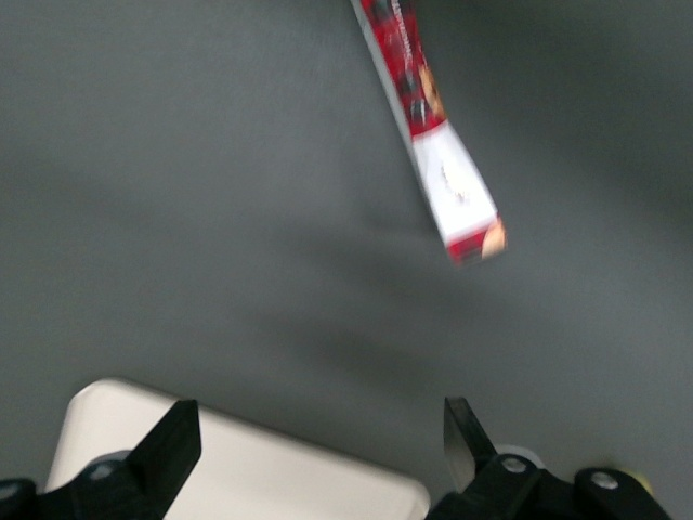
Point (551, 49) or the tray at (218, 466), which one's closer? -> Point (551, 49).
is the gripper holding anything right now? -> No, nothing between the jaws.
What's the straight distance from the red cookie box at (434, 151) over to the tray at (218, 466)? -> 0.373 m.
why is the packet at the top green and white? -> It's actually red and white, not green.
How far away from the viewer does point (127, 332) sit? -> 0.408 m.
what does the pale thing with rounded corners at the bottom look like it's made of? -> It looks like smooth molded plastic.
